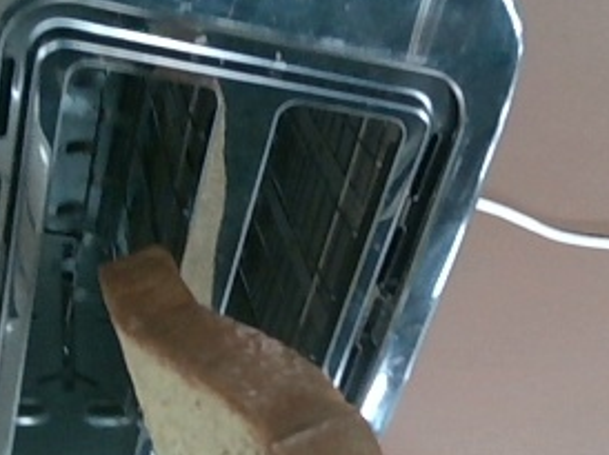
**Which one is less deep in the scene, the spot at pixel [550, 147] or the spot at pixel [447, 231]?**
The spot at pixel [447, 231] sits closer.

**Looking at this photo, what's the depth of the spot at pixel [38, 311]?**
Looks like 10.4 inches.

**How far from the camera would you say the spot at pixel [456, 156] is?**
9.6 inches, roughly.

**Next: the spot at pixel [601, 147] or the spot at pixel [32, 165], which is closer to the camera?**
The spot at pixel [32, 165] is closer to the camera.

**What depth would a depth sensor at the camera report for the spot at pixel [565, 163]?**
It's 19.0 inches away.

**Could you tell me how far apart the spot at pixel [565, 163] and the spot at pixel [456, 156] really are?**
That's roughly 10.4 inches.

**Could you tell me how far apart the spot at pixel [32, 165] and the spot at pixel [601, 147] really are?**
Somewhere around 14.0 inches.

